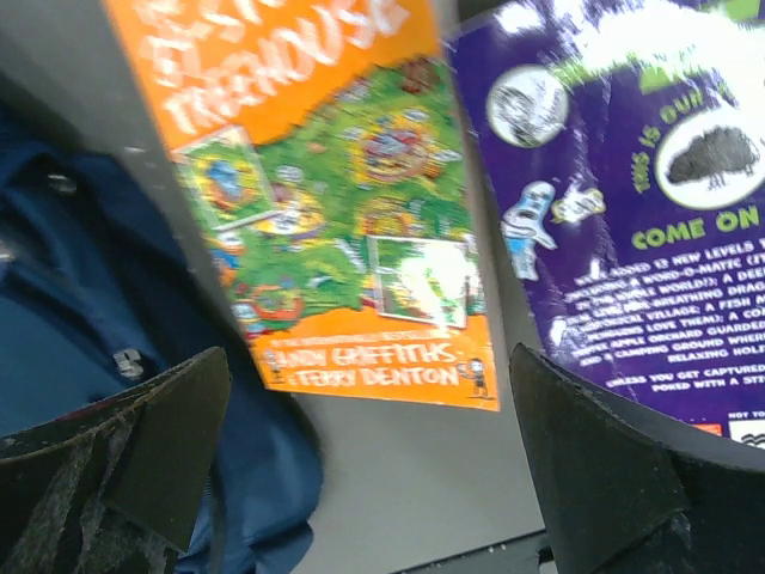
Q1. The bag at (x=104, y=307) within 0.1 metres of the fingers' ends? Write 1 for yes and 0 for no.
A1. 0

